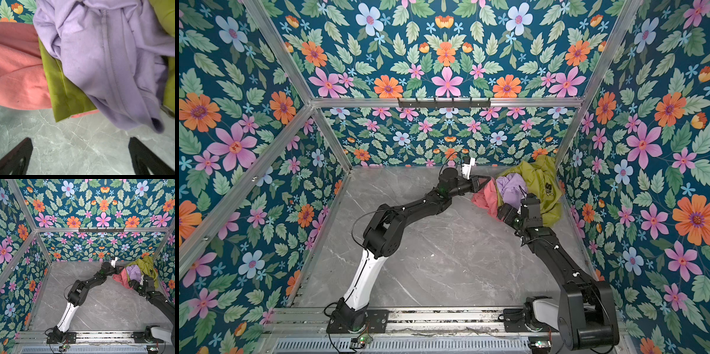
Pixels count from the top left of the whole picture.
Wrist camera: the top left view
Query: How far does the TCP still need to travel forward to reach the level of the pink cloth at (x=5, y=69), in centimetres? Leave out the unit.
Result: 6.7
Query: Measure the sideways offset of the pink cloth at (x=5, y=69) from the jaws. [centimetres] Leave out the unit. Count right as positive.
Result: -9.8
